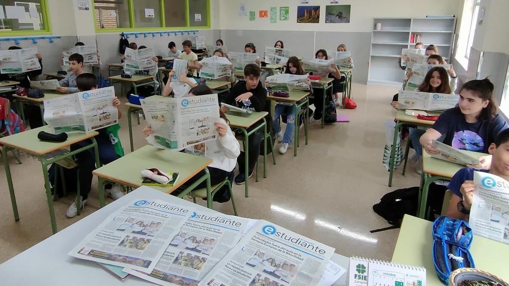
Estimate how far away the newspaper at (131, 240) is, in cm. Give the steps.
Edge pixels: (68, 253), (193, 210)
Real span ≈ 41.3 cm
Span in pixels = √((193 - 68)² + (253 - 210)²) = 132 px
Focal length ≈ 340 px
Depth = focal length × real span / span in pixels = 340 × 41.3 / 132 = 106.4 cm
